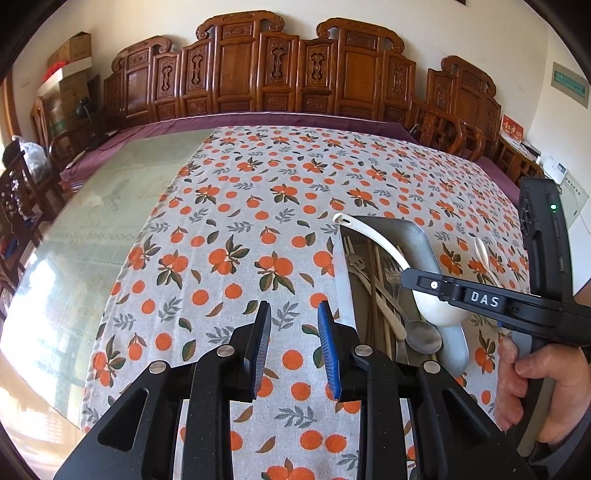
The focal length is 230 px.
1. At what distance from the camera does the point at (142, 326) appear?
8.5 inches.
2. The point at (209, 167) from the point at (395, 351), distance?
18.6 inches.
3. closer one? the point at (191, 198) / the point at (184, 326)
The point at (184, 326).
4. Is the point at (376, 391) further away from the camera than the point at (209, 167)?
Nope.
